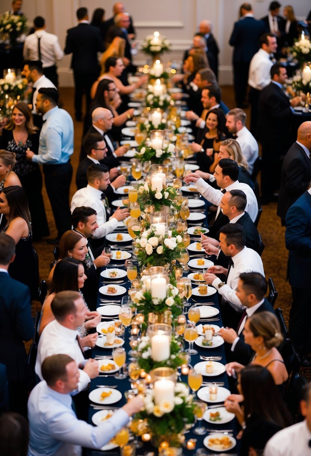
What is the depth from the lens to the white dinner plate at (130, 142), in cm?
821.9
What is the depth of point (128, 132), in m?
8.656
